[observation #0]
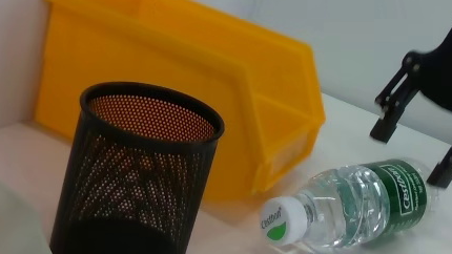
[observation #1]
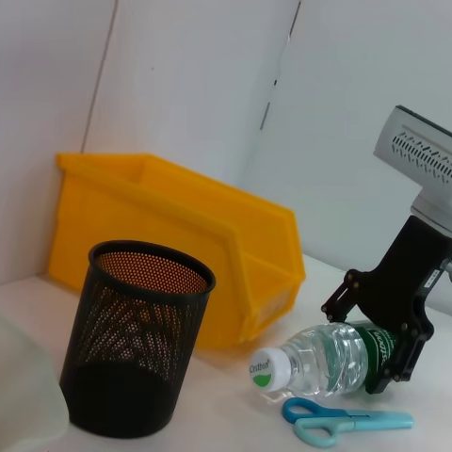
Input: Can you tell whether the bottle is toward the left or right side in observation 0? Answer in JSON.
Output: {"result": "right"}
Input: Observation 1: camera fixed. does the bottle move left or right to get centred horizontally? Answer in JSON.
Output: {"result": "left"}
